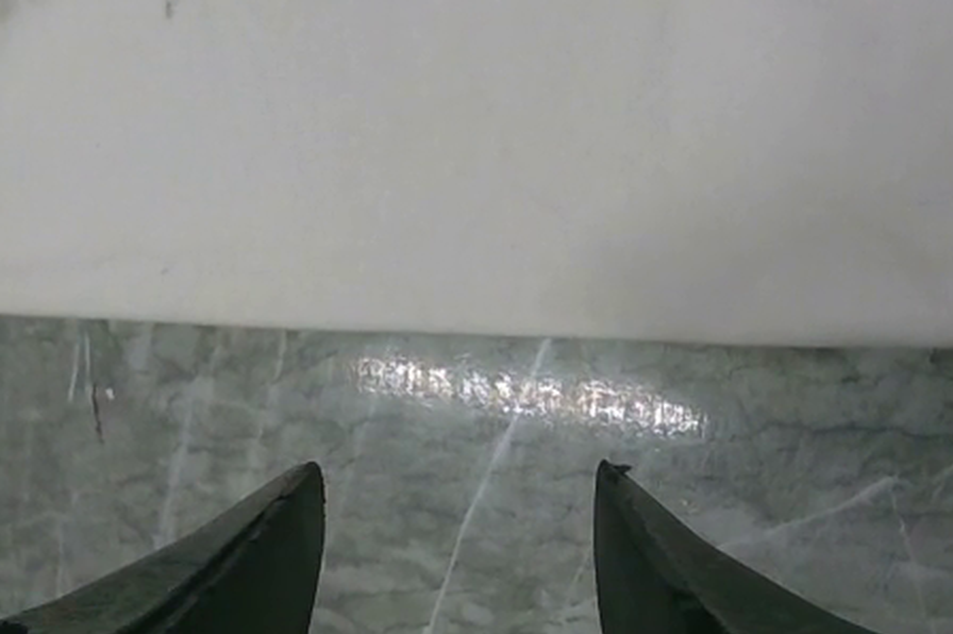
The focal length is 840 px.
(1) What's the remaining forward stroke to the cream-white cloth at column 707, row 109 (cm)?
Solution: The fingertips would draw even with the cream-white cloth at column 707, row 109 after a forward move of 7.5 centimetres.
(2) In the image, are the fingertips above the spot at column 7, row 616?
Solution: Yes.
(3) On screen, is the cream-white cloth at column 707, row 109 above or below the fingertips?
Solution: In the shot, the cream-white cloth at column 707, row 109 is above the fingertips.
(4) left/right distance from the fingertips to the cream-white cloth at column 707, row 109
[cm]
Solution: To line the gripper up with the cream-white cloth at column 707, row 109, it needs to move 5.1 centimetres right.
